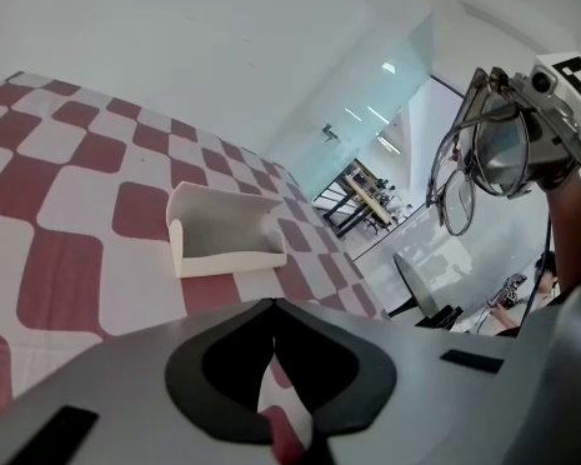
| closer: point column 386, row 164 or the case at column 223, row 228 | The case at column 223, row 228. |
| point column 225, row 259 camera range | 20.3 cm. |
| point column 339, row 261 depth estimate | 46.4 cm. |
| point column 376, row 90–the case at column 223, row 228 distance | 180.6 cm. |
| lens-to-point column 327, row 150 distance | 166.0 cm. |
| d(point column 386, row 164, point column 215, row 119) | 386.2 cm. |
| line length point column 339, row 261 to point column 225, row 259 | 32.6 cm. |
